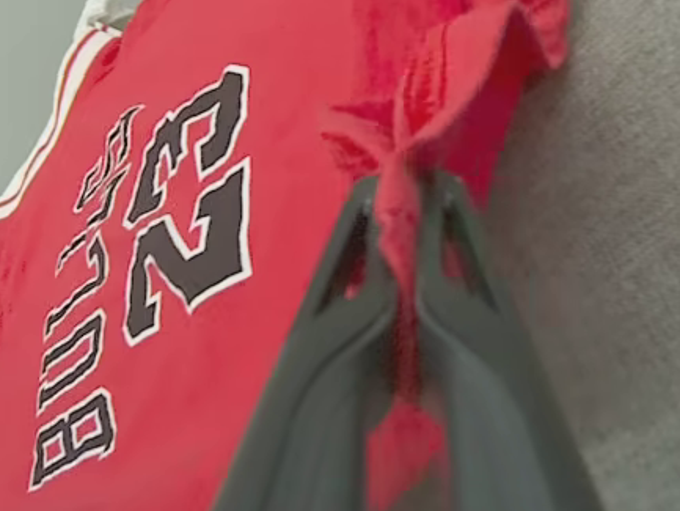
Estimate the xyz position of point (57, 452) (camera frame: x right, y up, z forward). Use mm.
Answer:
(-100, -69, 292)

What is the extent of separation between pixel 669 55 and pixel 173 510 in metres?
0.149

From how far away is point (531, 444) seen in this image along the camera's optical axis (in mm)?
68

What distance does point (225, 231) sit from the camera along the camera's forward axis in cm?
23.4

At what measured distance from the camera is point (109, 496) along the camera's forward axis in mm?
208

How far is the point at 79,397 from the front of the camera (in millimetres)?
290

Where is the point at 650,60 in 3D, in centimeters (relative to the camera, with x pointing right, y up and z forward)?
(5.9, 3.7, 14.1)

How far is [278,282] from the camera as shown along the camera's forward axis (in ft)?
0.674

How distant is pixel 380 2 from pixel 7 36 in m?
0.726

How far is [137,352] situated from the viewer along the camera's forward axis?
0.261 metres

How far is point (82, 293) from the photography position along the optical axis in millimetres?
321

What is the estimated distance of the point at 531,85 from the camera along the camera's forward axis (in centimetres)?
16.2

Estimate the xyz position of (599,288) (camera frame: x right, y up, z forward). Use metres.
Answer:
(0.047, -0.006, 0.141)

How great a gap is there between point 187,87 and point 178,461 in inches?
5.78

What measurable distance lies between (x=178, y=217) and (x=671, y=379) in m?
0.175

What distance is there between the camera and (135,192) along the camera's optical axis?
11.85 inches

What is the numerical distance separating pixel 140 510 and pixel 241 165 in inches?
3.87
